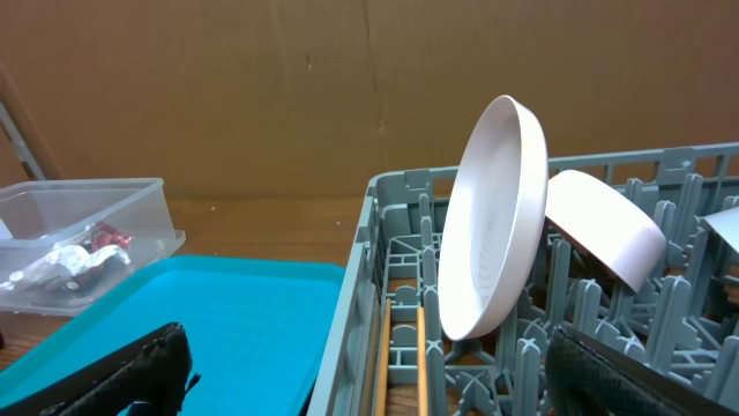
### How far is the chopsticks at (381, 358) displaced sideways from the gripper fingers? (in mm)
Right: 11 millimetres

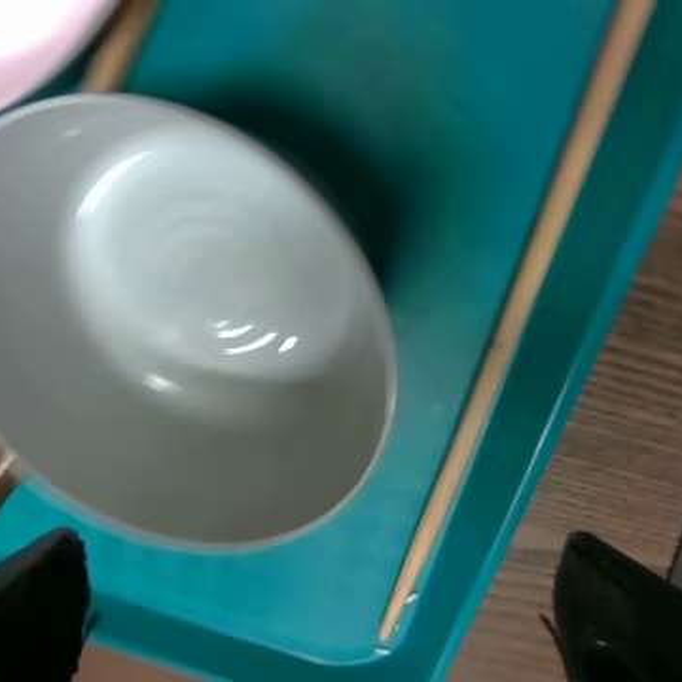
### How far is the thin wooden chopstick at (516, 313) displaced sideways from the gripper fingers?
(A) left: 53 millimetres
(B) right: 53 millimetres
(B)

